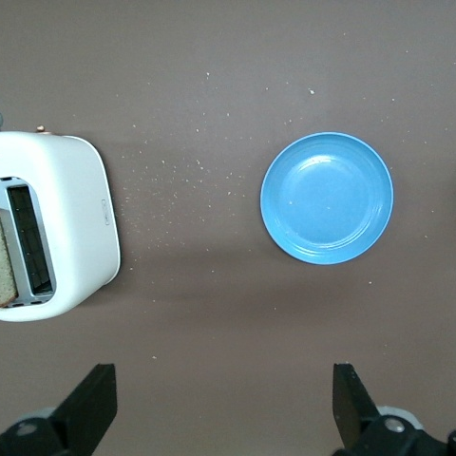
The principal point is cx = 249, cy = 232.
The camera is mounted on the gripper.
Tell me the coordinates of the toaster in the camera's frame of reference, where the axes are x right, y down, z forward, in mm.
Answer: [-228, -58, 407]
